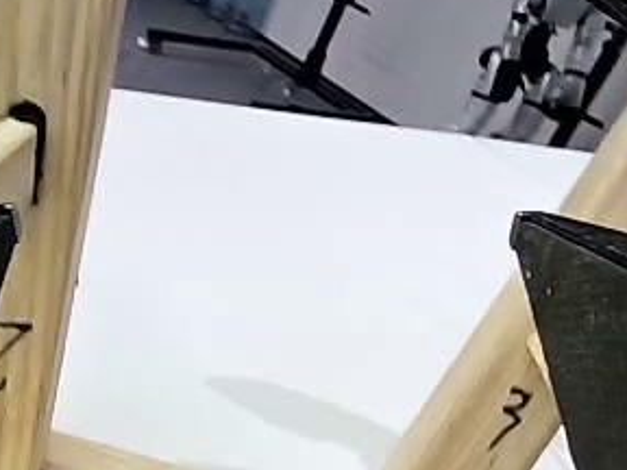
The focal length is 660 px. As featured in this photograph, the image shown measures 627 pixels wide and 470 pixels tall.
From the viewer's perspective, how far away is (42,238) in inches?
7.43

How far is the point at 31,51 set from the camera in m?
0.167

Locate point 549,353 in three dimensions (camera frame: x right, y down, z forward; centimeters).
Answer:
(3.2, 1.6, 9.3)

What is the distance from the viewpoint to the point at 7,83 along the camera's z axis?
0.556ft

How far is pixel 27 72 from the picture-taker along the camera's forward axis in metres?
0.169

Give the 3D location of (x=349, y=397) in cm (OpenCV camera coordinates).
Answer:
(1.9, 8.6, 36.7)

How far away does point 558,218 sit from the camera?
0.097m

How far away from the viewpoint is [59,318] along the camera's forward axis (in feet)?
0.662

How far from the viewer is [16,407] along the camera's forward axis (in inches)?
8.17

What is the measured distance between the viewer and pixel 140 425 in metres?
0.292

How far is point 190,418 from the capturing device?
30.6 cm

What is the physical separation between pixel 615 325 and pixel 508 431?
0.491ft

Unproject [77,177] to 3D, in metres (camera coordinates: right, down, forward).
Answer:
(-0.068, -0.016, 0.185)
